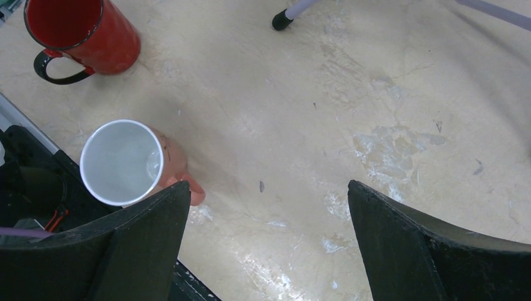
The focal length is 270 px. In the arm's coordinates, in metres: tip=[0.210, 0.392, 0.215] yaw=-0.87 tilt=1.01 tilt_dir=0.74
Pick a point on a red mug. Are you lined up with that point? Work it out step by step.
Red mug: at (82, 28)
Where the gripper would land, going straight down: (278, 205)
Offset right in the image: about -0.242 m
Offset up in the image: about 0.216 m
Image right, in the arm's axes = (cos(yaw), sin(yaw)) = (cos(-0.87), sin(-0.87)) = (0.645, -0.764)
Image up, in the arm's axes = (-sin(yaw), cos(yaw)) = (0.764, 0.645)
Move = offset right * image right + offset up * image up = -0.242 * (0.645, -0.764) + 0.216 * (0.764, 0.645) = (0.009, 0.324) m
Goal = tip + move = (0.210, 0.392) + (0.009, 0.324) = (0.219, 0.716) m
Distance to move = sqrt(0.009^2 + 0.324^2) = 0.324 m
Lined up (within 0.02 m)? 0.324 >= 0.02, so no
